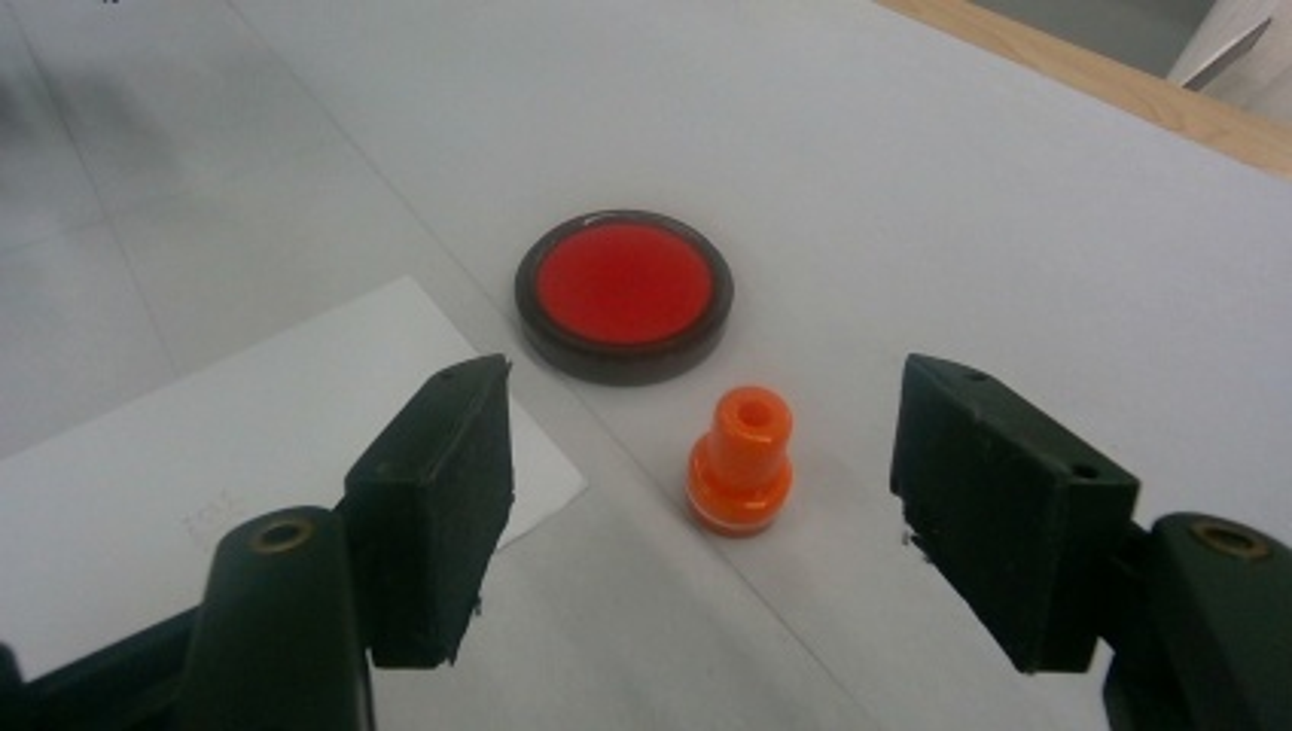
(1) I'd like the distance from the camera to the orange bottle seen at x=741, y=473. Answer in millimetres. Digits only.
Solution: 154
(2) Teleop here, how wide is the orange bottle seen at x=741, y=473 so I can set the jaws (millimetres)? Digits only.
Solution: 25
